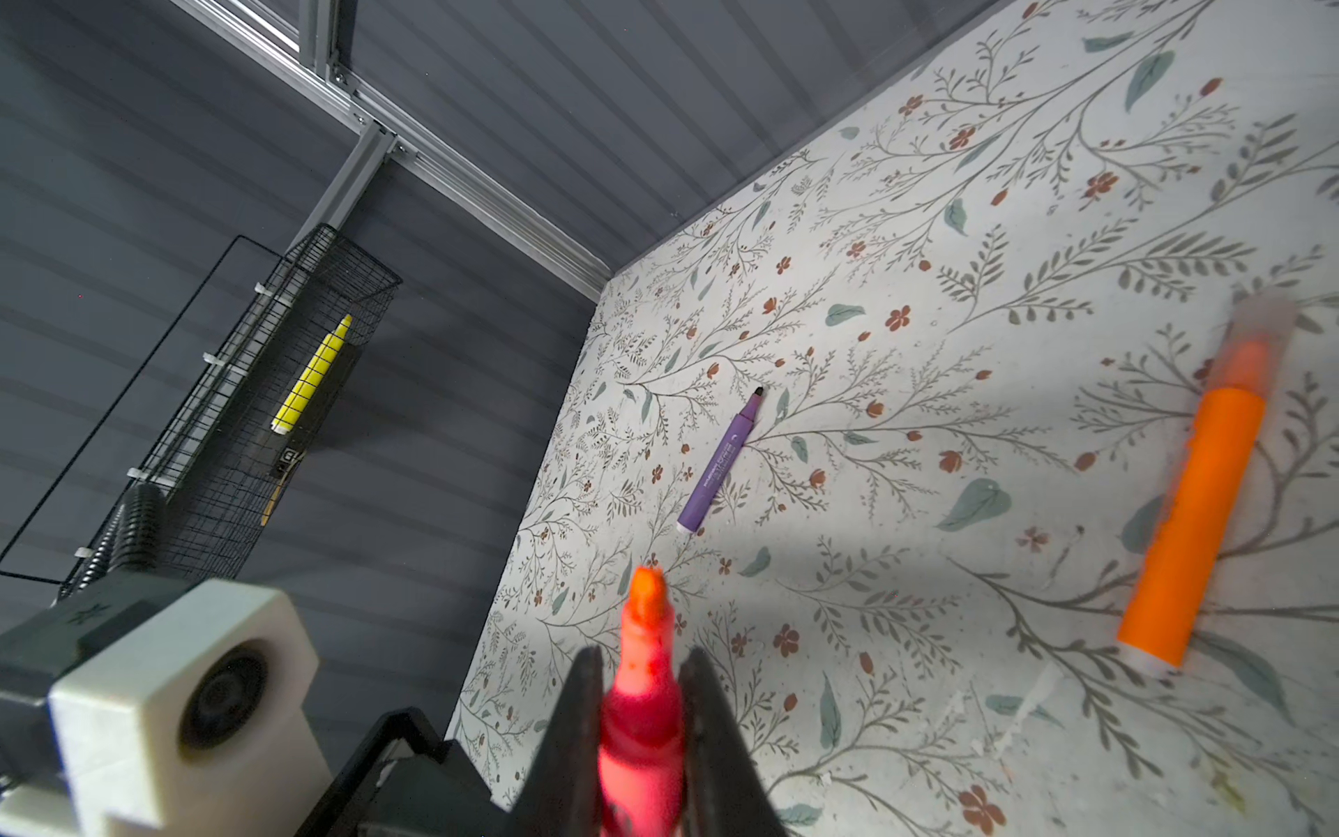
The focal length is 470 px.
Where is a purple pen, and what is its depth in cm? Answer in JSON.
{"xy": [694, 513], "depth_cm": 36.4}
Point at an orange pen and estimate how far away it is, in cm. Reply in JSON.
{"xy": [1188, 542], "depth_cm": 15.9}
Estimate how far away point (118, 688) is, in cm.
8.2
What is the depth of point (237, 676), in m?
0.103
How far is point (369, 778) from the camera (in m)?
0.146
